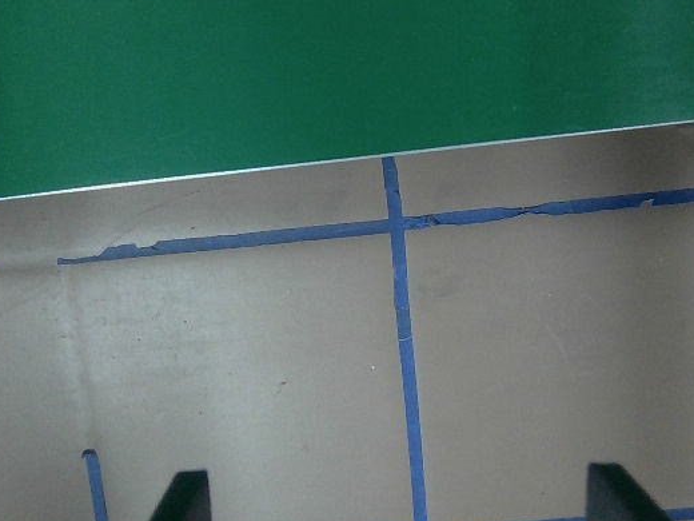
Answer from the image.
1. How far does the camera sit from point (522, 245)? (in cm)
44.6 centimeters
2. How far does the camera sit from point (398, 310)? (in cm)
45.5 centimeters
3. How far does the camera sit from point (194, 361)? (in cm)
46.4 centimeters
4. How far does the camera sit from point (236, 277)? (in cm)
45.5 centimeters
5. How far does the camera sit from point (578, 116)? (in cm)
36.3 centimeters
